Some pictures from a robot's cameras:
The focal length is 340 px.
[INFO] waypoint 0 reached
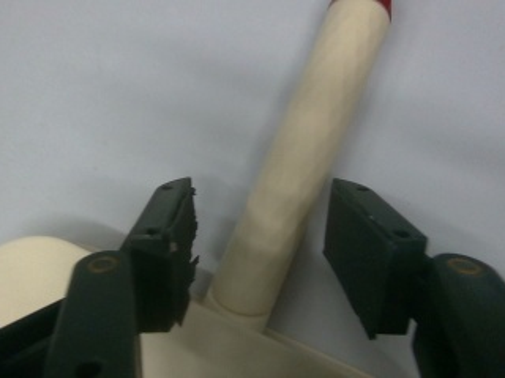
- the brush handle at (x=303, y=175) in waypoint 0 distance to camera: 0.095 meters
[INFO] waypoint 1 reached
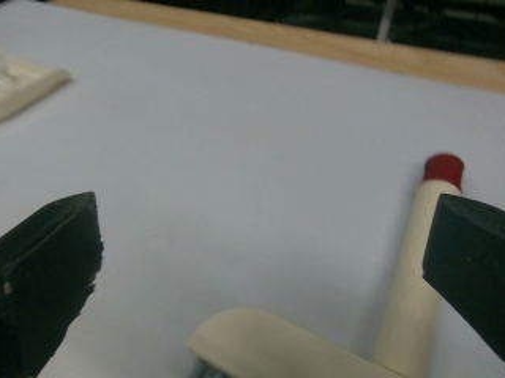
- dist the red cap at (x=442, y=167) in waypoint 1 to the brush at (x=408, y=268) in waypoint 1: 0.068 meters
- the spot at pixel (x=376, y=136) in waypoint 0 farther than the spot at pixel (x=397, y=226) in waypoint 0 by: 0.056 meters
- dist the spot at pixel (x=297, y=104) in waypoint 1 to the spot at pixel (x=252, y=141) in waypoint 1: 0.060 meters
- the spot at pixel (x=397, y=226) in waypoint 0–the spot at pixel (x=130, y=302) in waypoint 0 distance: 0.055 meters
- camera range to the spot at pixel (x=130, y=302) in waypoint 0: 0.056 meters
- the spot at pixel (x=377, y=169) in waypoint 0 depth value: 0.127 meters
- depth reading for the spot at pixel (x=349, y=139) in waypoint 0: 0.130 meters
